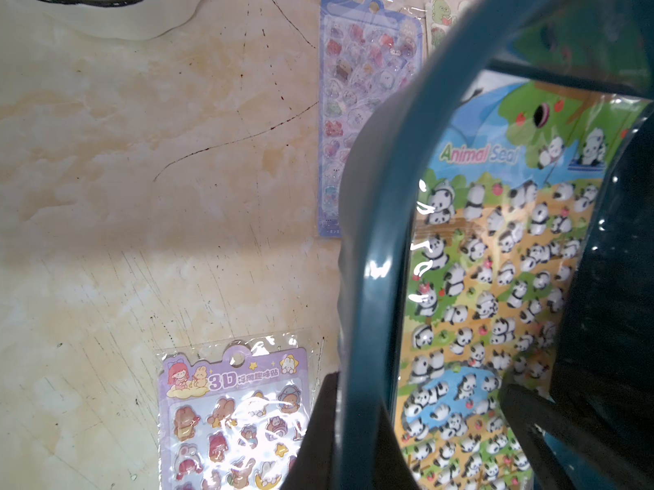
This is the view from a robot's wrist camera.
<question>I wonder if the spot at pixel 258,122 is further away from the camera than the spot at pixel 373,402. Reply YES or NO.</question>
<answer>YES.</answer>
<question>I want to know how far the spot at pixel 546,181 is from the camera.</question>
<answer>3.9in.</answer>
<question>Depth reading at the panda sticker sheet at 494,276?</question>
<answer>4.2in.</answer>
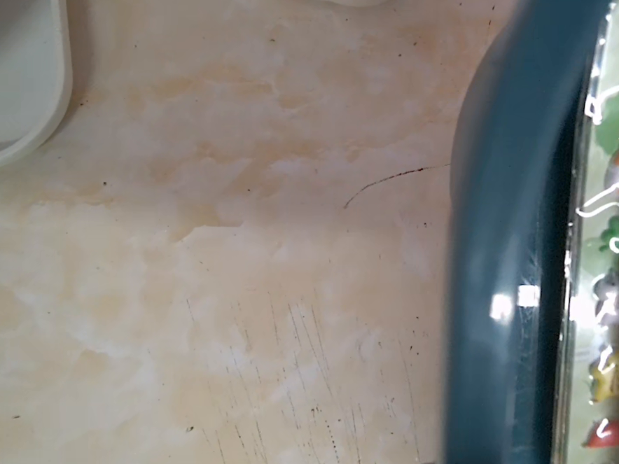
<question>I wonder if the spot at pixel 243,150 is further away from the camera than the spot at pixel 599,348. Reply YES or NO.</question>
<answer>YES.</answer>
<question>I want to know how far the spot at pixel 61,388 is from the camera.</question>
<answer>8.6in.</answer>
<question>Depth reading at the spot at pixel 605,115?</question>
<answer>3.5in.</answer>
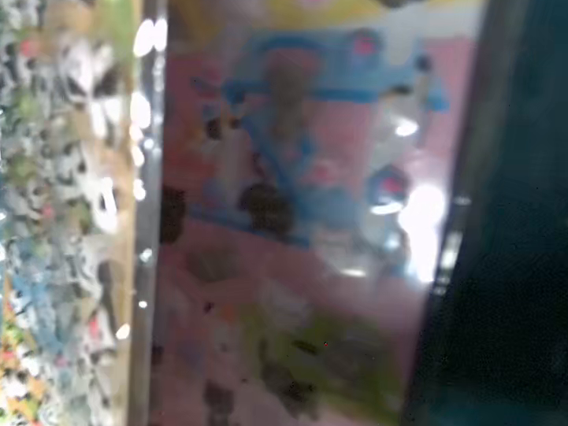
<question>I want to know how far the pink sheet at 293,264 is from the camera.</question>
<answer>4.5in.</answer>
<question>Depth reading at the spot at pixel 485,35?</question>
<answer>3.8in.</answer>
